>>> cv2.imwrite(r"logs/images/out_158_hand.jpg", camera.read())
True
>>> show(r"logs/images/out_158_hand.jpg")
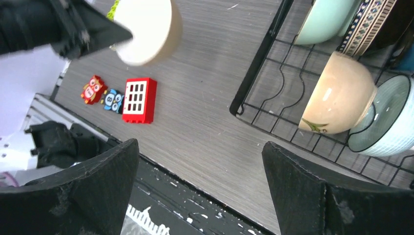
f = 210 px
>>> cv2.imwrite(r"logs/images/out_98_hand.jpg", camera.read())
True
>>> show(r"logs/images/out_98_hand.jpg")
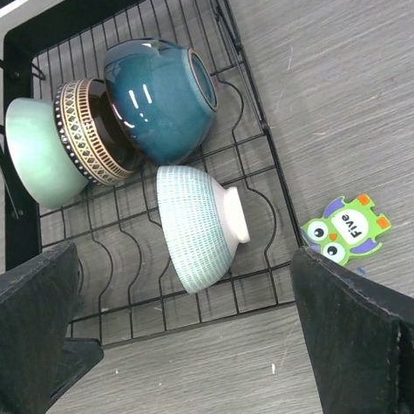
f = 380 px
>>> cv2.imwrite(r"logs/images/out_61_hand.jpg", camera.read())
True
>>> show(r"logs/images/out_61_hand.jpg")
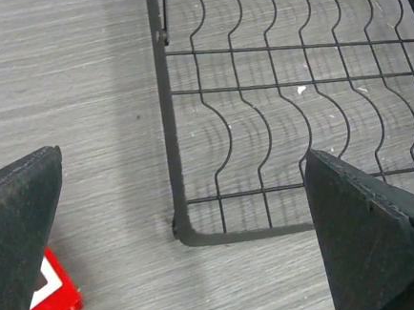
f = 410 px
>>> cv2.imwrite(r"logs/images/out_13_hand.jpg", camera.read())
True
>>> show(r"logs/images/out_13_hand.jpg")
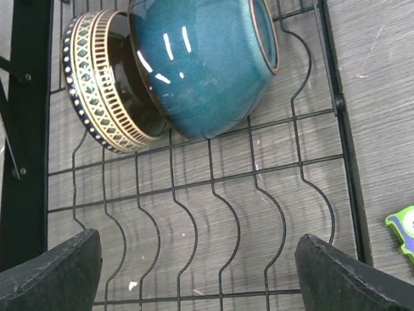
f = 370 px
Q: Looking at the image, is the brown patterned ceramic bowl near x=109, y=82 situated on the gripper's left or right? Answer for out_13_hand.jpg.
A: Left.
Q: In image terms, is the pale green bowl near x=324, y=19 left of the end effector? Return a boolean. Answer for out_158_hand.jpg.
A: False
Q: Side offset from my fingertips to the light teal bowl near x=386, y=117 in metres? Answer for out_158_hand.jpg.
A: Right 0.231 meters.
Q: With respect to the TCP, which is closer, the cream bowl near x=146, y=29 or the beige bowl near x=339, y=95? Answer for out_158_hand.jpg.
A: The beige bowl.
